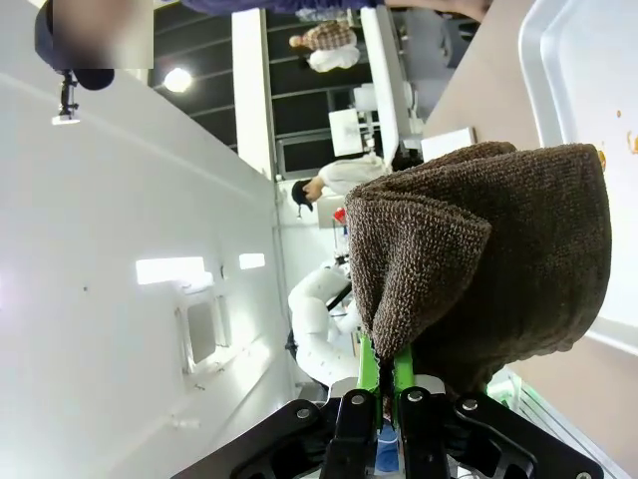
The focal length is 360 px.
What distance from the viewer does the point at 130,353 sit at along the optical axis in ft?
6.891

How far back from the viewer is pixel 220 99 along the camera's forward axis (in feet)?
18.259

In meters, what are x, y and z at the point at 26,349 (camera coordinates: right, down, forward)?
(-1.348, 0.468, 1.281)

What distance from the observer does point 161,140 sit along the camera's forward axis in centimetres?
278.1

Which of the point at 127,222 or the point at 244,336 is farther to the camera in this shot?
the point at 244,336

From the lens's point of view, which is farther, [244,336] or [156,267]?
[244,336]

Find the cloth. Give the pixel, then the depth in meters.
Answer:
(487, 259), 0.119 meters

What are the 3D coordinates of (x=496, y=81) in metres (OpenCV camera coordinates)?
(0.287, -0.264, 0.477)

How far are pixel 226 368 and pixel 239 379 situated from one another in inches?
13.13

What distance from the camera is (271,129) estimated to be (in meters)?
5.789

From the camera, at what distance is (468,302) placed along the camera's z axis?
12.5 cm

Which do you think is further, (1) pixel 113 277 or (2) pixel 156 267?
(2) pixel 156 267

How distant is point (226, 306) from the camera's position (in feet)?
12.123

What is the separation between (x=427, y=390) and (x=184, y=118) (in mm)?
3636

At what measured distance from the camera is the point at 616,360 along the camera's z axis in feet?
0.851

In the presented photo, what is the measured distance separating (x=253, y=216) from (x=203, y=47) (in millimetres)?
3259

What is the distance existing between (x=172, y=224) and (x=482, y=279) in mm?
3029

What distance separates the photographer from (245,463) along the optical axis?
0.255 ft
